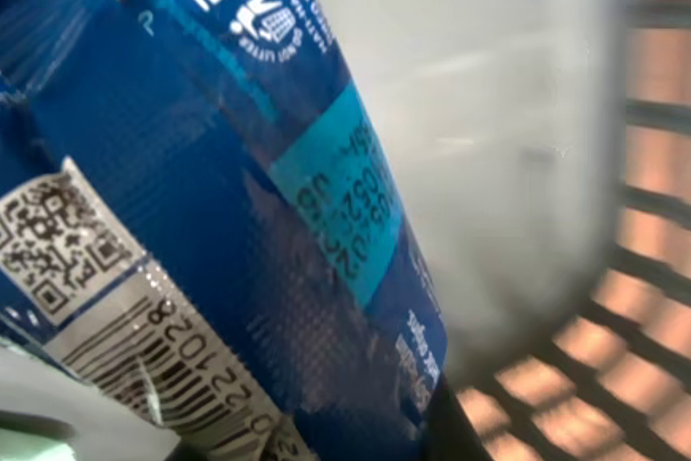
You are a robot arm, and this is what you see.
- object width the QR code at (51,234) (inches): 0.5
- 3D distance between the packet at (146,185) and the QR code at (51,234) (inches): 0.4
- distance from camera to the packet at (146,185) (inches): 2.1
